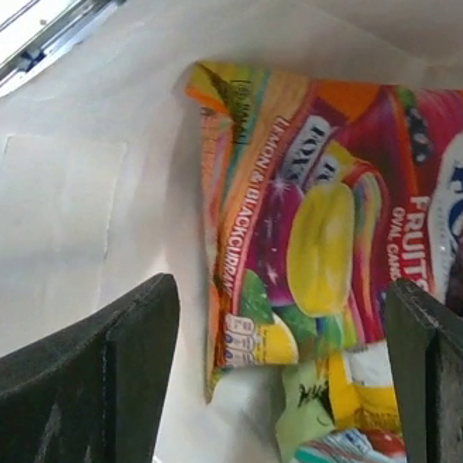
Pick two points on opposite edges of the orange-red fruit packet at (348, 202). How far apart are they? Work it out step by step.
True span ≈ 10.4 cm
Edges: (340, 81), (359, 346)
Span in the image = √((359 − 340)² + (346 − 81)²) = 266 px
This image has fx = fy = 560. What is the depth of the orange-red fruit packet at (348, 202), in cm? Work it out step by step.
Depth = focal length × true span ÷ span in the image = 560 × 10.4 ÷ 266 = 21.9 cm
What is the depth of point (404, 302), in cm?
12.0
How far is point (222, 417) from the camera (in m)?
0.229
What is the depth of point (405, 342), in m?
0.118
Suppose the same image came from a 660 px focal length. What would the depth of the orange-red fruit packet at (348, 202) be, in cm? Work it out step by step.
Depth = focal length × true span ÷ span in the image = 660 × 10.4 ÷ 266 = 25.8 cm
